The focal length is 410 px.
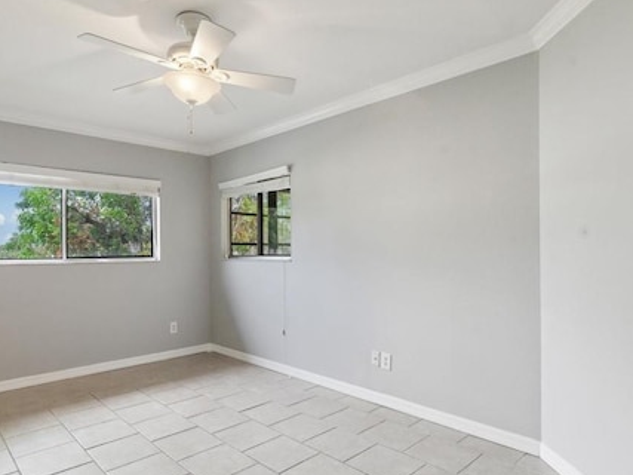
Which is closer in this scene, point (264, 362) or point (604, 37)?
point (604, 37)

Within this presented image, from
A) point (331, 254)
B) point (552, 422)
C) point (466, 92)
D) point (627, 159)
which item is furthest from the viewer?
point (331, 254)

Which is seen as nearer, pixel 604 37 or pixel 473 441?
pixel 604 37

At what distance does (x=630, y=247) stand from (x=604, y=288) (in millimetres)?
238

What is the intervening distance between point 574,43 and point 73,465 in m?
3.49

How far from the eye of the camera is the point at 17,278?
11.6 feet

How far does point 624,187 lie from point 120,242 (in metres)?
4.18

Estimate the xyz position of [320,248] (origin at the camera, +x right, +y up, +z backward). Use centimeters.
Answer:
(3, -10, -367)

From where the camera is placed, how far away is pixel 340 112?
11.5ft

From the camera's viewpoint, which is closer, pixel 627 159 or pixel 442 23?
pixel 627 159

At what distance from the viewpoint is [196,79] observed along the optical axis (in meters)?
2.26

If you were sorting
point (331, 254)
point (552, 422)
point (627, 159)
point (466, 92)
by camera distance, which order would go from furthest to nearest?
point (331, 254)
point (466, 92)
point (552, 422)
point (627, 159)

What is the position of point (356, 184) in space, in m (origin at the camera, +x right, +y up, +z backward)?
(0.32, 0.43, -3.39)

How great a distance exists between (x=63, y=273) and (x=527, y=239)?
3.88 meters

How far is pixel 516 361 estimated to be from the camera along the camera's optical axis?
2.48 m

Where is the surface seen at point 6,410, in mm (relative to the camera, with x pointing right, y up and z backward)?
(-2350, -1310, -2980)

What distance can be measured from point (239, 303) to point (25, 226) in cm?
215

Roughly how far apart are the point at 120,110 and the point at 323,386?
2.98 metres

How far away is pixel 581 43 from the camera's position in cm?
210

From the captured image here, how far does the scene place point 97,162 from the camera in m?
4.03

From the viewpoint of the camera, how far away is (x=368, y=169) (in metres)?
3.31

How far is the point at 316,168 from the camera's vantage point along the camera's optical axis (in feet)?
12.2

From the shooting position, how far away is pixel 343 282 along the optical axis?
3484mm
